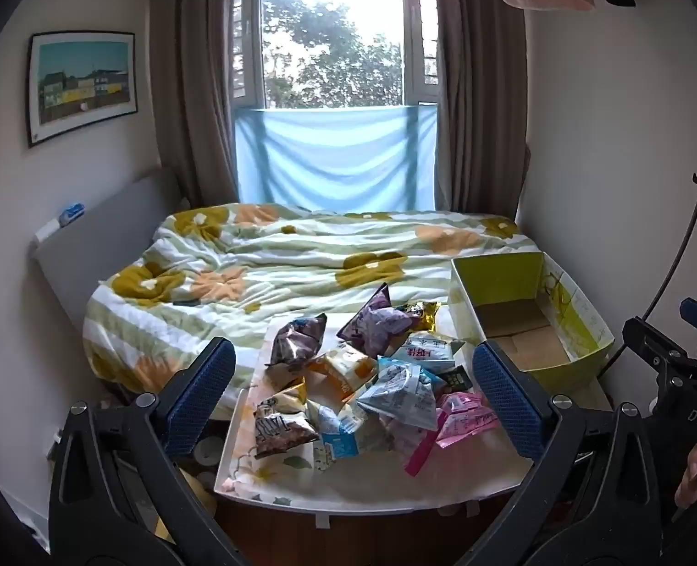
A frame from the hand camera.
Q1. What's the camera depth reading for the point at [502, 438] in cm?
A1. 35.4

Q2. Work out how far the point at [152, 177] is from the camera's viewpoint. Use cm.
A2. 120.0

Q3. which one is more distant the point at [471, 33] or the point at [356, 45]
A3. point at [356, 45]

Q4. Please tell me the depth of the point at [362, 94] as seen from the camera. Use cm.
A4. 131.6

